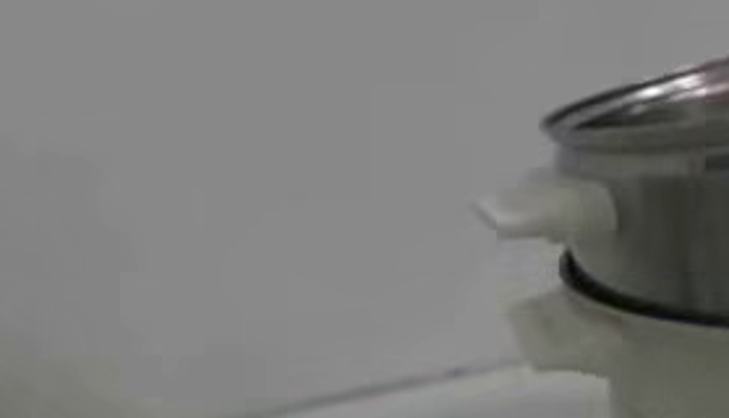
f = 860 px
**Question:** For this image, determine the depth of the surface at (69, 1). Use inches. Tell me briefly.
**Answer:** The surface at (69, 1) sits about 26.8 inches away.

**Question:** How far away does the surface at (322, 77) sit from the point where this was shot? Use inches. Tell me briefly.
**Answer:** Around 27.3 inches.

**Question:** how far apart the surface at (69, 1) and the surface at (322, 77)
Use inches. Tell me briefly.
**Answer:** ~8.4 inches

**Question:** Which is farther from the spot the photo was taken from, the surface at (570, 280) or the surface at (364, 124)? Tell me briefly.
**Answer:** It would be the surface at (364, 124).

**Question:** How far is the surface at (445, 241) from me, looking through this camera? Use inches. Tell me briefly.
**Answer:** Roughly 28.3 inches from the viewpoint.

**Question:** Is the surface at (421, 351) less than 21 inches out from the lens?
**Answer:** no

**Question:** How far do you reckon the surface at (570, 280) is from the surface at (445, 241)? Use inches. Tell me briefly.
**Answer:** Best guess: 12.9 inches.

